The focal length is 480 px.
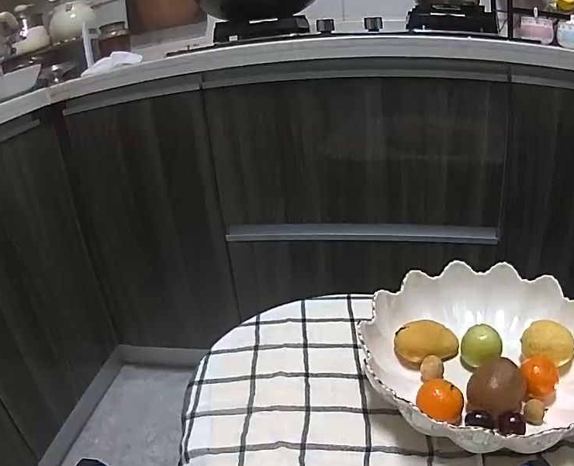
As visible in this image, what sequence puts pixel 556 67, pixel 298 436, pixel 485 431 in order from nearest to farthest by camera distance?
pixel 485 431 < pixel 298 436 < pixel 556 67

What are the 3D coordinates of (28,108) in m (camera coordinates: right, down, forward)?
(-0.561, -0.296, 0.917)

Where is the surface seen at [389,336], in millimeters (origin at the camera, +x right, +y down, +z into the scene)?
(114, 114, 513)

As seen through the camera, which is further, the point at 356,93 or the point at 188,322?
the point at 188,322

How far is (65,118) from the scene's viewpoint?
1.019m

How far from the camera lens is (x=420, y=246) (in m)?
0.991

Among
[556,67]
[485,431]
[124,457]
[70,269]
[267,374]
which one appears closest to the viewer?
[485,431]

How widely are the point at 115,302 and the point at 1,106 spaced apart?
0.616 meters

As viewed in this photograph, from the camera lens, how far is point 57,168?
3.444 feet

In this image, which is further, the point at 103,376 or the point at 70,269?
the point at 103,376

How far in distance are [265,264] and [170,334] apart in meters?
0.364

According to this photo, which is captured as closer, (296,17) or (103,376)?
(296,17)

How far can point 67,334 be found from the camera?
106.3 centimetres

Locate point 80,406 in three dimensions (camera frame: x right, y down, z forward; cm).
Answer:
(-54.0, 42.3, 108.6)

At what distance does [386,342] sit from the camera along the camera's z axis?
507mm

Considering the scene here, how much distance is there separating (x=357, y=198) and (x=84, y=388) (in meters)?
0.827

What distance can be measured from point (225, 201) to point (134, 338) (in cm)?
51.6

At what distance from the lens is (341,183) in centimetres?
97.6

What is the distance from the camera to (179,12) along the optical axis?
1402 mm

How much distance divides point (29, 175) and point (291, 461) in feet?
2.839

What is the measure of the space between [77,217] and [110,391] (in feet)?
1.637

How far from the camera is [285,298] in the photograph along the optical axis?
1.116 metres

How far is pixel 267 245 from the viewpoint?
3.491ft
